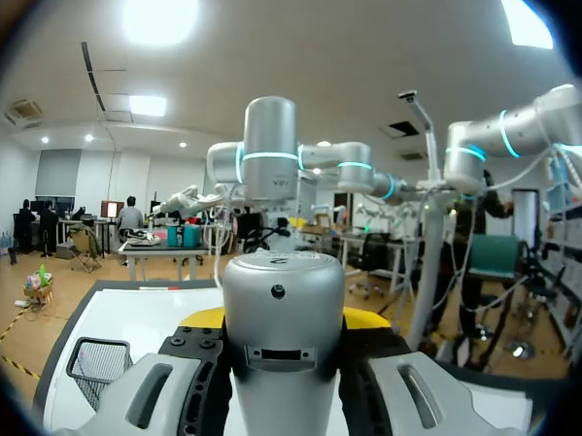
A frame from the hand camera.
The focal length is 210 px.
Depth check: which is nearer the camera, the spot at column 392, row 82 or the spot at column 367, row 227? Looks like the spot at column 392, row 82.
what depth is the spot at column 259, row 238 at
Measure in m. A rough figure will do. Its depth is about 0.3 metres.
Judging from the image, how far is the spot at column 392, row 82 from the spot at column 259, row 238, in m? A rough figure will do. I'd say 2.4 metres.
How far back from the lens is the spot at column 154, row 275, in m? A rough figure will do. The depth is 2.5 metres.
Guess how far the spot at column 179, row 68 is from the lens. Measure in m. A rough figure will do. Roughly 1.6 metres from the viewpoint.
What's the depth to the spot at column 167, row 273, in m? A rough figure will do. The camera is 2.7 metres from the spot at column 167, row 273.
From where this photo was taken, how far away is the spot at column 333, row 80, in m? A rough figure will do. Somewhere near 2.0 metres.
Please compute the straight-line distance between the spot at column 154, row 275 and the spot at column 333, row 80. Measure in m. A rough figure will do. Looks like 3.6 metres.
